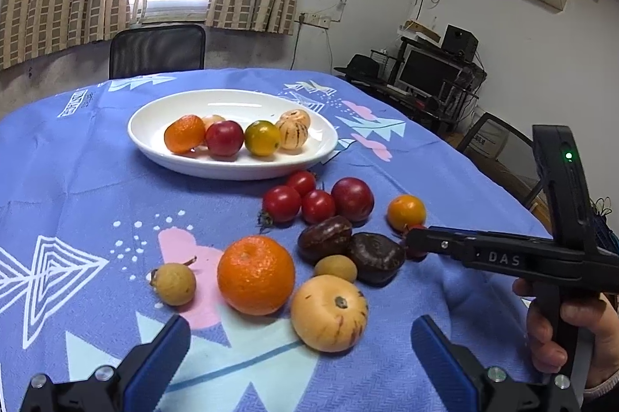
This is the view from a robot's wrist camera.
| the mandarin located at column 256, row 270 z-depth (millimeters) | 141 |
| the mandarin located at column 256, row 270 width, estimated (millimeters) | 43 |
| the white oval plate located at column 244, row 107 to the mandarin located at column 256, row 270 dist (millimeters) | 324 |
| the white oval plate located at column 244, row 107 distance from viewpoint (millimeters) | 374 |
